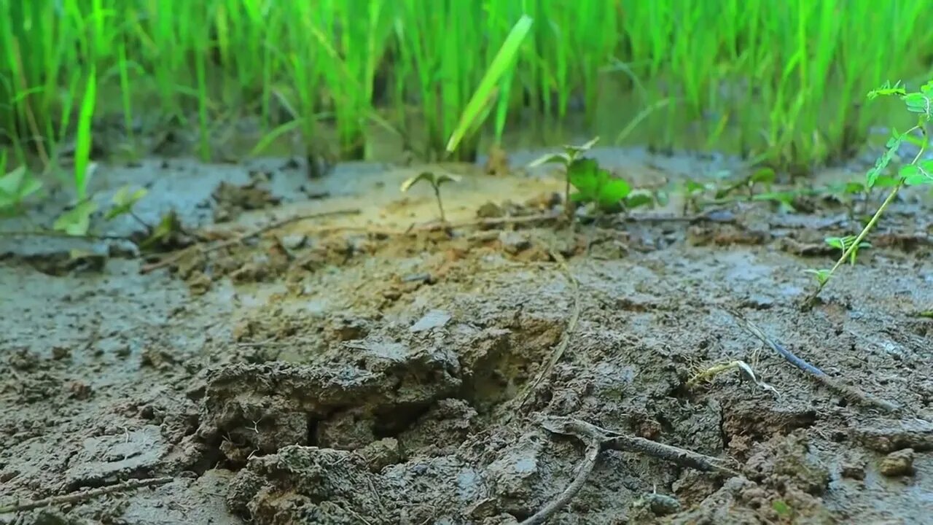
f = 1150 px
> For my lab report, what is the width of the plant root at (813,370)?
0.5 centimetres
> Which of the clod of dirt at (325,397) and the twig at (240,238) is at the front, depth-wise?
the clod of dirt
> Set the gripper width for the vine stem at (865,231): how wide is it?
0.3 centimetres
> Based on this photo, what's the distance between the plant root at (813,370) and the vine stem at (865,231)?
8.4 centimetres
